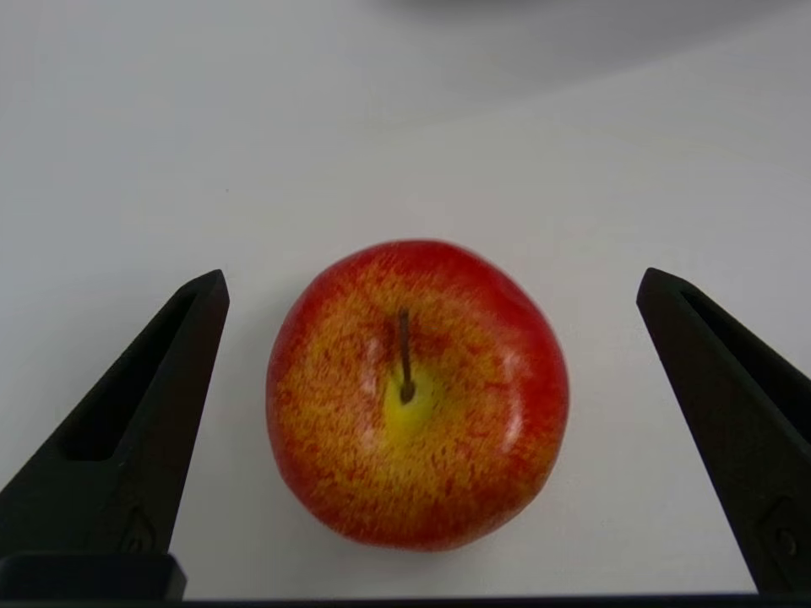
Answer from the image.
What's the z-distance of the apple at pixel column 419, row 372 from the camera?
Looks like 5.0in.
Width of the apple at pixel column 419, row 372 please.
The apple at pixel column 419, row 372: about 2.8in.
